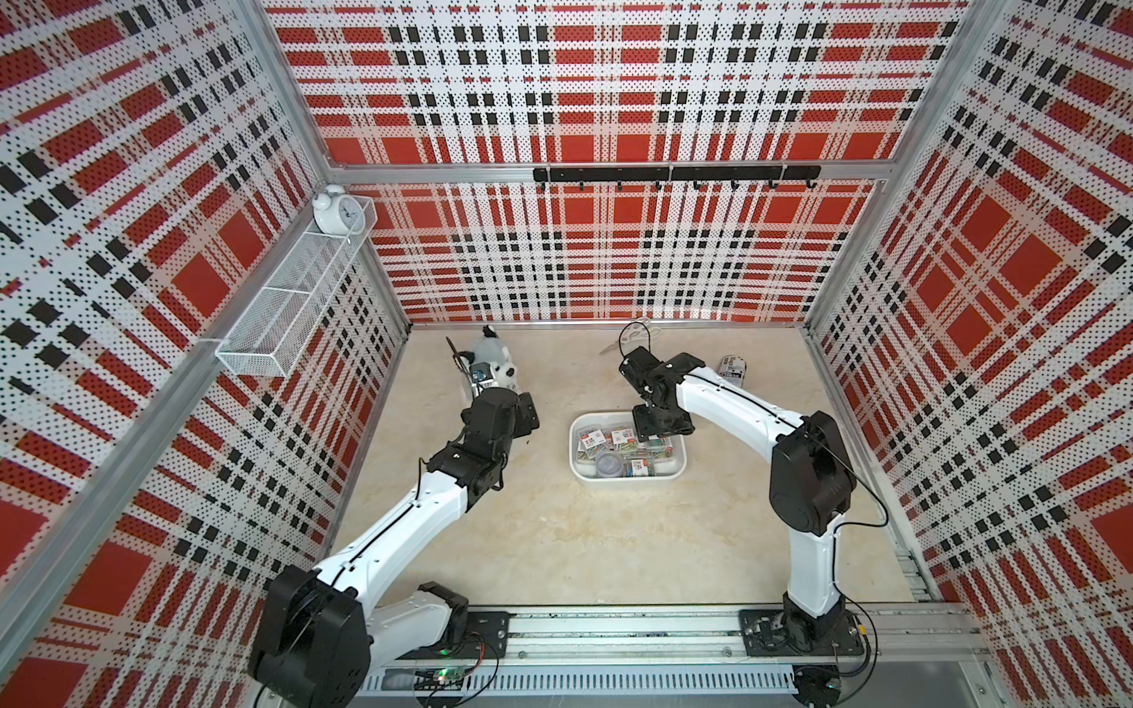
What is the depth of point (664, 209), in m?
1.015
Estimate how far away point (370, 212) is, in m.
0.915
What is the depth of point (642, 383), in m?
0.751
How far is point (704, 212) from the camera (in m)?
1.023
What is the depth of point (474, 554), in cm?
84.6
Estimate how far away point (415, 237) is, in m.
1.058
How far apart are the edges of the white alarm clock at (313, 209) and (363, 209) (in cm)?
8.9
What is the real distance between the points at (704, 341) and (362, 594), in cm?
99.0
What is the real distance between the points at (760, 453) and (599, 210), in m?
0.692
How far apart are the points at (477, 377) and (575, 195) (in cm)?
51.9
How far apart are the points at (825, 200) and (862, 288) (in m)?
0.240
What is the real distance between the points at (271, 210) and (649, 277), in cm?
84.2
